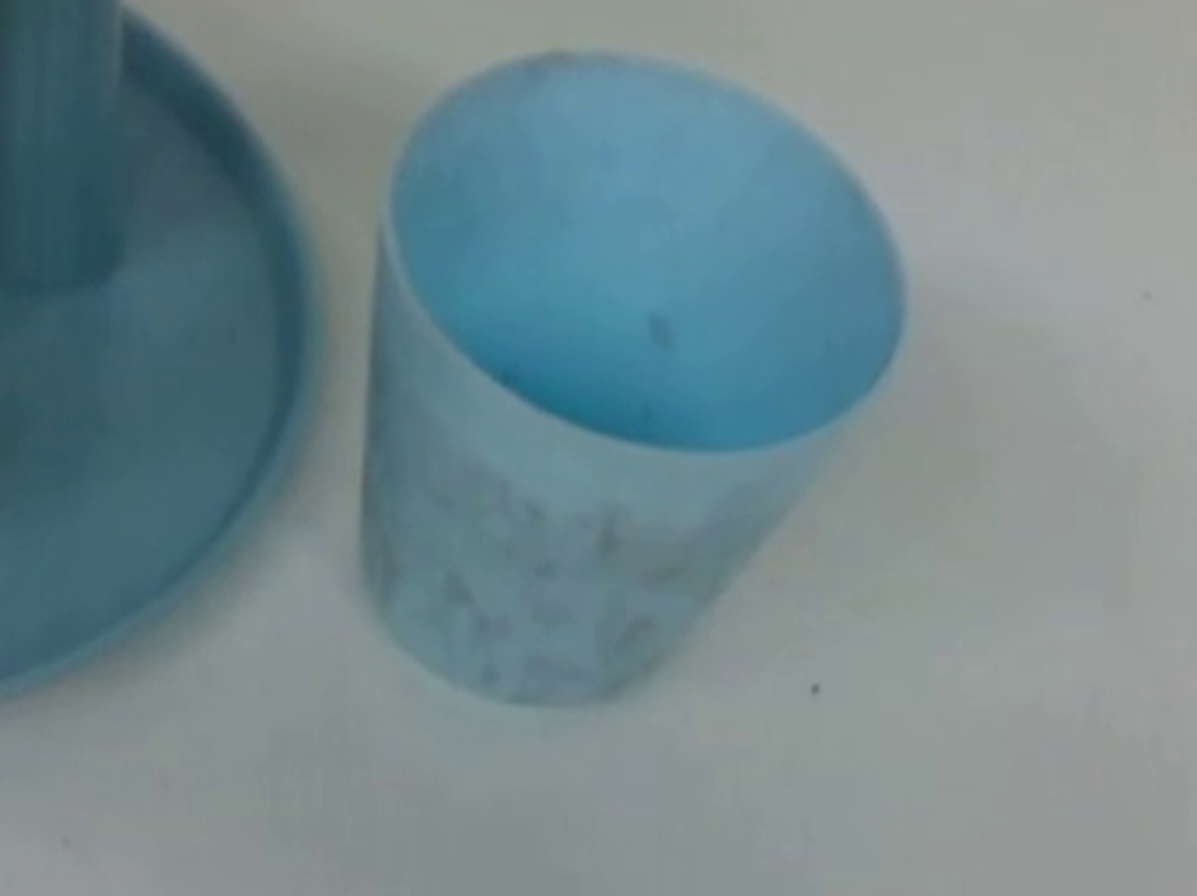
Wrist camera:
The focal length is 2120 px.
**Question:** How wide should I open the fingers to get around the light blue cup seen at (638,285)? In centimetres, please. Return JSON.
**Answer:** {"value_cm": 7.0}

